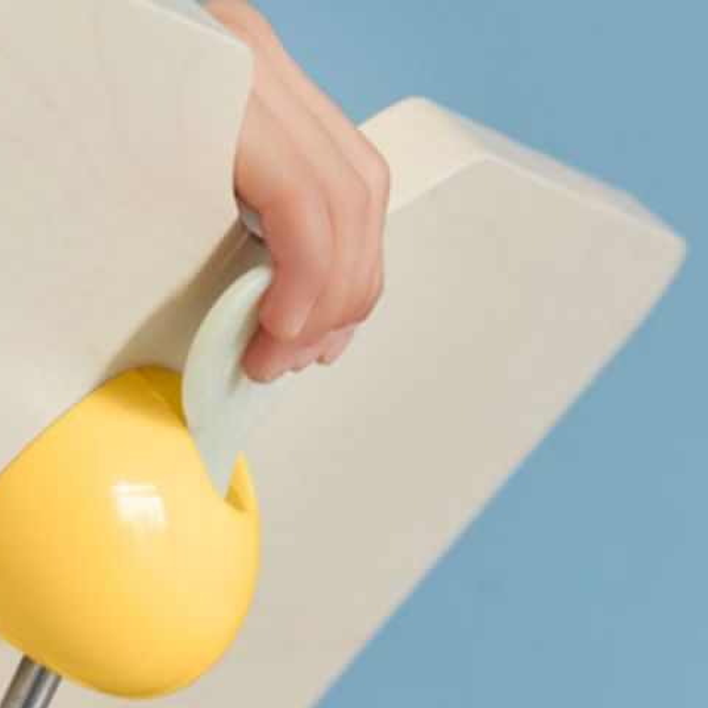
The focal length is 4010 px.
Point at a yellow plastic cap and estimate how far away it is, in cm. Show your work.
Location: (111, 544)
Endpoints: (15, 648), (200, 455)
Apparent span = sqrt((200 - 15)**2 + (648 - 455)**2) = 267 px
Actual span ~ 4.4 cm
Distance from the camera = focal length * actual span / apparent span = 4010 * 4.4 / 267 = 66.1 cm
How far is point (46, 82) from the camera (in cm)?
58.1
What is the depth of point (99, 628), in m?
0.665
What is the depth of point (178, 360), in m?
0.680
